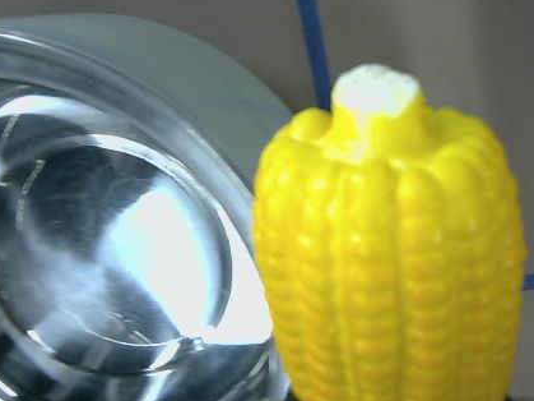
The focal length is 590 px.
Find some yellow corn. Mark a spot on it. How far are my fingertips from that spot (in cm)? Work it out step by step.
Where the fingertips would meet: pixel (386, 373), depth ≈ 16.0 cm
Yellow corn: pixel (389, 242), depth ≈ 9.8 cm
Forward = object depth - fingertip depth = 9.8 - 16.0 = -6.2 cm
Right of the fingertips ≈ -0.4 cm
Down from the fingertips ≈ -4.4 cm
Distance = √(forward² + right² + down²) = √((-6.2)² + (-0.4)² + (-4.4)²) = 7.6 cm
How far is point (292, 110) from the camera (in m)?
0.328
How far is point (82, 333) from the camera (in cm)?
31.0
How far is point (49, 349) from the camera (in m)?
0.309
